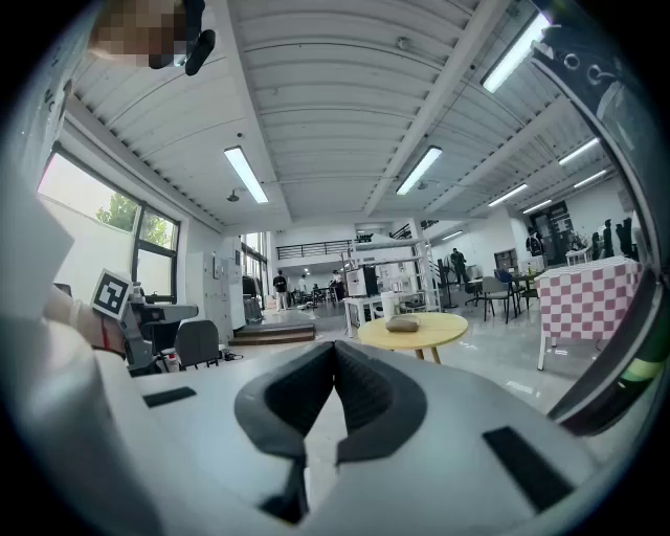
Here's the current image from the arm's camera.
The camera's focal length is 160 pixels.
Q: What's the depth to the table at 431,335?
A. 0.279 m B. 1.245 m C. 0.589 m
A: C. 0.589 m
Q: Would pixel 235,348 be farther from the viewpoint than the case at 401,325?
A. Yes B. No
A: A. Yes
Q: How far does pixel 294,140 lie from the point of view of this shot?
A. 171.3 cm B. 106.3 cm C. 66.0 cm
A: A. 171.3 cm
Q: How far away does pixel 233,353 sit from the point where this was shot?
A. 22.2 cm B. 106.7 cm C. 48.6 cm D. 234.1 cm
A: D. 234.1 cm
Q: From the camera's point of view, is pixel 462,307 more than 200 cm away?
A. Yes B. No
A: A. Yes
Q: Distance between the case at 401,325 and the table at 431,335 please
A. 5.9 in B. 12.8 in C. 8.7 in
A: A. 5.9 in
